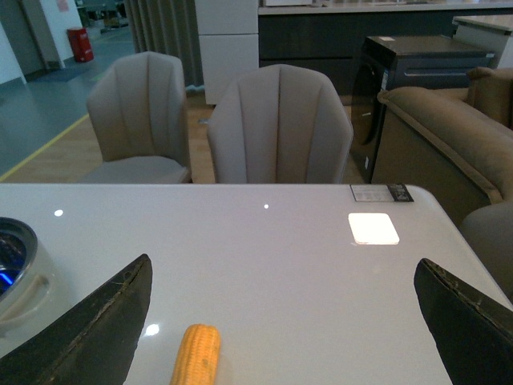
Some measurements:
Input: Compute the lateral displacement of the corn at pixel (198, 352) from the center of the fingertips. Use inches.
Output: Maybe 3.1 inches to the left.
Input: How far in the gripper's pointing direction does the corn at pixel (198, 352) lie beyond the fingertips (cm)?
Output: Around 15.9 centimeters forward.
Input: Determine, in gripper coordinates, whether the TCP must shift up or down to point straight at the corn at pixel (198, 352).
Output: Go down.
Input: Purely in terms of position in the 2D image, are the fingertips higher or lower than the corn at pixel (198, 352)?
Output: In the 2D image, the fingertips appear higher than the corn at pixel (198, 352).
